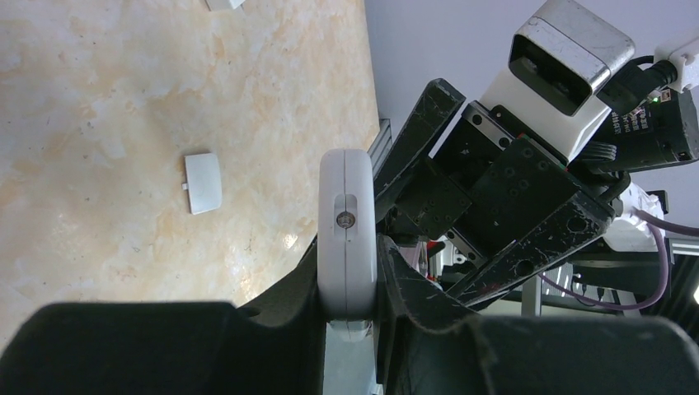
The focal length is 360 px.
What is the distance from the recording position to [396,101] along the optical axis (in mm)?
806

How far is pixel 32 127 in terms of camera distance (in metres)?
0.188

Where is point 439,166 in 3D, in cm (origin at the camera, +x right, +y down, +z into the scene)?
(5.3, -1.9, 22.4)

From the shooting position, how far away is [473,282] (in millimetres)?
191

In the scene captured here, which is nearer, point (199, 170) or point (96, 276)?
point (96, 276)

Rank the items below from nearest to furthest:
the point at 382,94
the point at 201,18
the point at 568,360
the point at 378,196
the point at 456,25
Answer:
the point at 568,360, the point at 378,196, the point at 201,18, the point at 456,25, the point at 382,94

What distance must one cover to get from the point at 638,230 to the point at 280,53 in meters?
0.439

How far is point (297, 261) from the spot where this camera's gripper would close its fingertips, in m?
0.337

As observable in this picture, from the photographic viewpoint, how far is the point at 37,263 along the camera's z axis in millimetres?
193

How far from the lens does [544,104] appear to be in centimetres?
18.4

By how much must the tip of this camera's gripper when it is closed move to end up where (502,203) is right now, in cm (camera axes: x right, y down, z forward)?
(8.4, -1.6, 5.3)

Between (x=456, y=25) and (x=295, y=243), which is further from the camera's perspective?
(x=456, y=25)

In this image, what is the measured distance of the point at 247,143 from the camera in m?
0.359

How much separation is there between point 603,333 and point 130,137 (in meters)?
0.277

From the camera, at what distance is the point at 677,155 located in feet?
0.660

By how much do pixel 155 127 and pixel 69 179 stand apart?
69mm

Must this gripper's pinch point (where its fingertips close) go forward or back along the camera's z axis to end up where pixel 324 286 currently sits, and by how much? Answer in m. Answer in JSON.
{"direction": "back", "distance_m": 0.052}

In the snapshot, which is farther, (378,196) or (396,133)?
(396,133)

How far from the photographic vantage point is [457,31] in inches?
26.88

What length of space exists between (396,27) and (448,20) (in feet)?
0.332

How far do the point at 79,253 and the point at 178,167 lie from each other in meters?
0.093

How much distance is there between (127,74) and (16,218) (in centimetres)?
11.0

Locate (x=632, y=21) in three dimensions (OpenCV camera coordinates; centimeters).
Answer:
(46.5, -29.5, 59.0)

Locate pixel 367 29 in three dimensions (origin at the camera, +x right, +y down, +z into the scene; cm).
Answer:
(2.3, -32.4, 68.1)

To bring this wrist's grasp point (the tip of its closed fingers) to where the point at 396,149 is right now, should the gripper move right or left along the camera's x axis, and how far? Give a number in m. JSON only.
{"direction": "right", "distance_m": 0.024}

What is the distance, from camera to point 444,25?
0.683m

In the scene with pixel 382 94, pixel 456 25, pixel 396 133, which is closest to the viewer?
pixel 456 25
